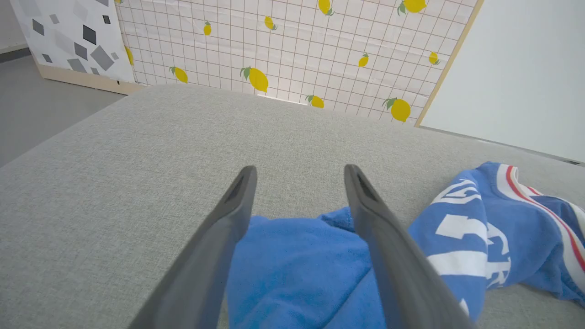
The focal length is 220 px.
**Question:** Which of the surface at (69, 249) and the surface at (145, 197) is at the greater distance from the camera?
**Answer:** the surface at (145, 197)

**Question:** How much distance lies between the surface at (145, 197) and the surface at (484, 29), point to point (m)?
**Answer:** approximately 1.205 metres

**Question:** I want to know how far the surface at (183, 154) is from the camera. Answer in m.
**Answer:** approximately 0.258 metres

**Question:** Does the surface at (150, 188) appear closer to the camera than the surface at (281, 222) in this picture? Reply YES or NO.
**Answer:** NO

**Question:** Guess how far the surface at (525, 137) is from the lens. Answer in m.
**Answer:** approximately 1.056 metres

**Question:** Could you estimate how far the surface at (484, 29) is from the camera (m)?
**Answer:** approximately 0.829 metres

